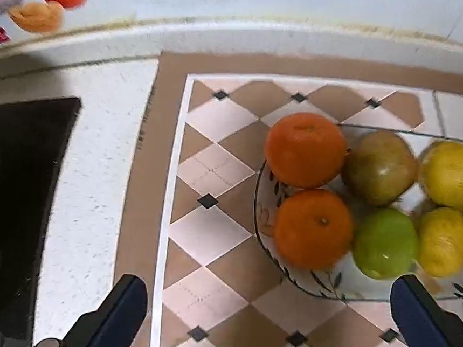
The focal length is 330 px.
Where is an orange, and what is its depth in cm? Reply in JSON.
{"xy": [313, 231], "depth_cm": 23.8}
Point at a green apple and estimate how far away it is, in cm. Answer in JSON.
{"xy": [386, 238], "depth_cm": 23.5}
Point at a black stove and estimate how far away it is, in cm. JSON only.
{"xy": [2, 270], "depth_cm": 26.6}
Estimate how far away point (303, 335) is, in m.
0.261
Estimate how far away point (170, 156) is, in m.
0.321
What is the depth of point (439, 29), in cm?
32.5
